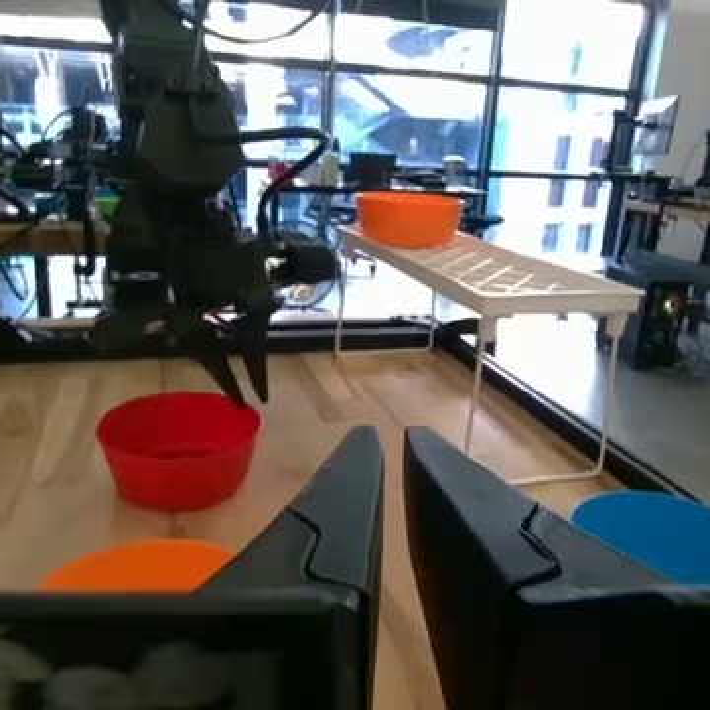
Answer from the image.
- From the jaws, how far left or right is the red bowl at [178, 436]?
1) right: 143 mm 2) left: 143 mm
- 2) left: 143 mm
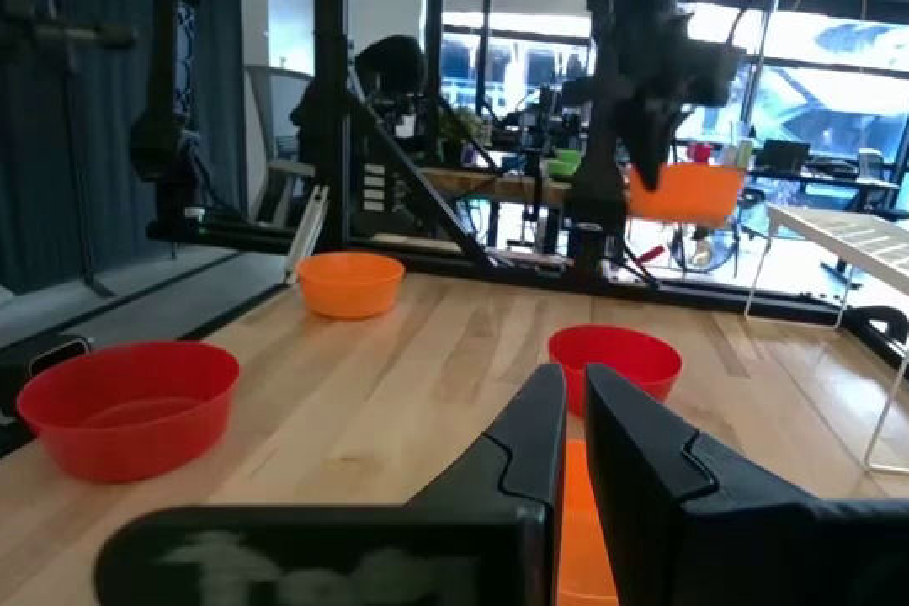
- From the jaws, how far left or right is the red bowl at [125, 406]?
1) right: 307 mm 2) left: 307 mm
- 2) left: 307 mm
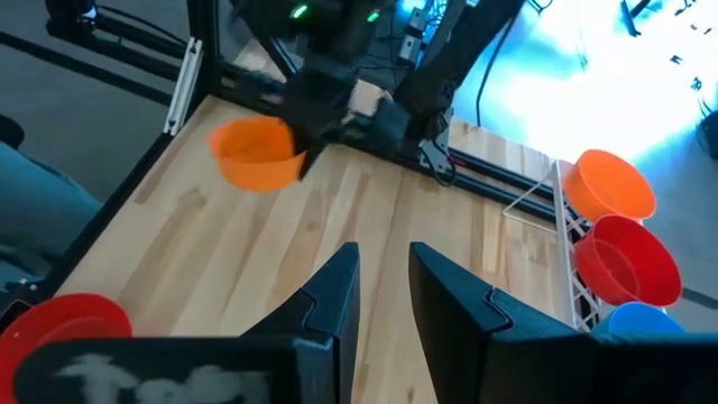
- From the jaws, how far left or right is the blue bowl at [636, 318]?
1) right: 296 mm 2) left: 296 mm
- 1) right: 296 mm
